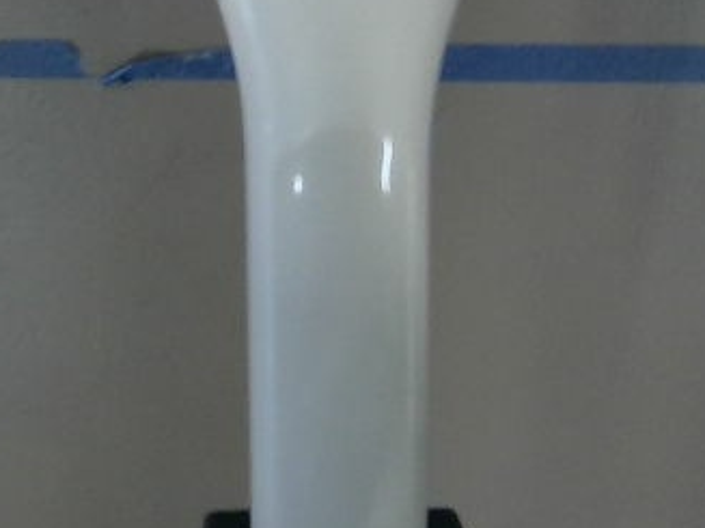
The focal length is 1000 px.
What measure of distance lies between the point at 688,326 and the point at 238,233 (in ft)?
0.437

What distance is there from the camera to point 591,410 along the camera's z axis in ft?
1.024

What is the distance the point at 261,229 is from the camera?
13.0 centimetres

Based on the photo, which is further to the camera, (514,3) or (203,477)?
(203,477)

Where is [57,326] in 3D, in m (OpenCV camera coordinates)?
(-0.084, 0.018, 0.279)

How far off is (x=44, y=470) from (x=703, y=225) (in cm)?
20.7

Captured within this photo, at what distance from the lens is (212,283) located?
0.906 feet

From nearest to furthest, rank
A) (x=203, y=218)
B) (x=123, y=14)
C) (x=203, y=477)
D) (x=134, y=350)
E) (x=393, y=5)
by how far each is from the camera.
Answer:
(x=393, y=5)
(x=123, y=14)
(x=203, y=218)
(x=134, y=350)
(x=203, y=477)

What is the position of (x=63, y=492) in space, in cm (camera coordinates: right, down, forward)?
(-9.1, 7.2, 31.3)

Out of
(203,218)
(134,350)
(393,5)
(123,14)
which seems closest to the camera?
(393,5)

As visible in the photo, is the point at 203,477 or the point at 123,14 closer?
the point at 123,14

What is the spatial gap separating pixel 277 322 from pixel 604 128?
156 millimetres

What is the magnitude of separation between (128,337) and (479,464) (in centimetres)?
11.8

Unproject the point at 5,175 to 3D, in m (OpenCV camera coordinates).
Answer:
(-0.090, -0.023, 0.253)

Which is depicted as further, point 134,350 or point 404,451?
point 134,350

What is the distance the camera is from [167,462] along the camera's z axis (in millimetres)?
310

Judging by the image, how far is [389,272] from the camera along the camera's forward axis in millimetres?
130

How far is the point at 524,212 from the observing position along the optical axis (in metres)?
0.272

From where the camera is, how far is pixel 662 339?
0.983ft

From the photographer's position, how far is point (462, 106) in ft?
0.832

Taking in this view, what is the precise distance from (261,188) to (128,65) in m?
0.124

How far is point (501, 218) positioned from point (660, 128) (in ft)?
0.152

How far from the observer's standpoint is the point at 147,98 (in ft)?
0.803
